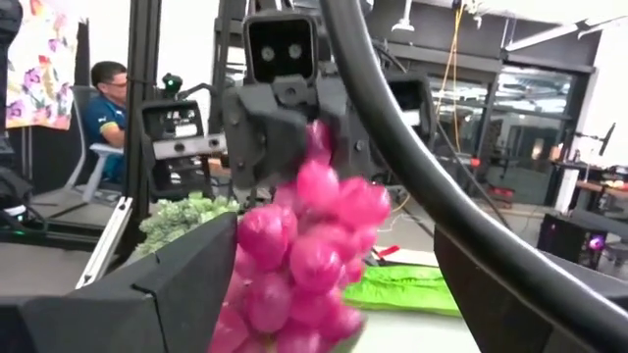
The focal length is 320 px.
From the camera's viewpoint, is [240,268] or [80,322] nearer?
[80,322]

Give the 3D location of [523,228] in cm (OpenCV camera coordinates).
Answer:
(248.5, 65.9, 373.4)

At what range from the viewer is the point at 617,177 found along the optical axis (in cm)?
295.0

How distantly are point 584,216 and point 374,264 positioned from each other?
3365 mm

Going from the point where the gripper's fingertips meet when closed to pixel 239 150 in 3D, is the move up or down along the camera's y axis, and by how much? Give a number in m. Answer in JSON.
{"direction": "up", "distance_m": 0.031}

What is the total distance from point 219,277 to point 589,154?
446.2 centimetres

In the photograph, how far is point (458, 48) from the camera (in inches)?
161.77

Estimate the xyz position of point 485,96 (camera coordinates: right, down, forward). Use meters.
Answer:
(2.320, -1.028, 4.269)

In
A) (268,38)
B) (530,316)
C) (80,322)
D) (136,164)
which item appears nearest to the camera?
(80,322)

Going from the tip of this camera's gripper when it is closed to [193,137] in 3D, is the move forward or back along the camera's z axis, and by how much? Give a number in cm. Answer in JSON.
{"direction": "forward", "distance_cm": 9.1}

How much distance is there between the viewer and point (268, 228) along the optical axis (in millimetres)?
106

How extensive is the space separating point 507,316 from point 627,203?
12.868 ft

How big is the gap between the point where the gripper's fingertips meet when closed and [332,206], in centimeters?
0.9

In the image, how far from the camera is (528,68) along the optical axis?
4179 millimetres

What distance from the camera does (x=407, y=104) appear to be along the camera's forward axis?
0.220 m

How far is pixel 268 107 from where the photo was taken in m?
0.168

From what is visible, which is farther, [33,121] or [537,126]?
[537,126]

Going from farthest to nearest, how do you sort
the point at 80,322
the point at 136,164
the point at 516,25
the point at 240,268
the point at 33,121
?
1. the point at 516,25
2. the point at 33,121
3. the point at 136,164
4. the point at 240,268
5. the point at 80,322

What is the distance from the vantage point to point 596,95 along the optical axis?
398.8 centimetres

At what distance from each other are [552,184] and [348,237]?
5.311 m

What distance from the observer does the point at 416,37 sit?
4009 millimetres

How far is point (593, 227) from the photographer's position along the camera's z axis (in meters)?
2.688

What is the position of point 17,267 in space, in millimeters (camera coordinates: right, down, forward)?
(-451, 144, 484)

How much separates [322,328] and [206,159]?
0.441 feet

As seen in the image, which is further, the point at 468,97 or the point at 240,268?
the point at 468,97

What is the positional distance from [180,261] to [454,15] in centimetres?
478.0

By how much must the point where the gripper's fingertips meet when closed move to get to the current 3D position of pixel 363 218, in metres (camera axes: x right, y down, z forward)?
(0.007, -0.003, 0.001)
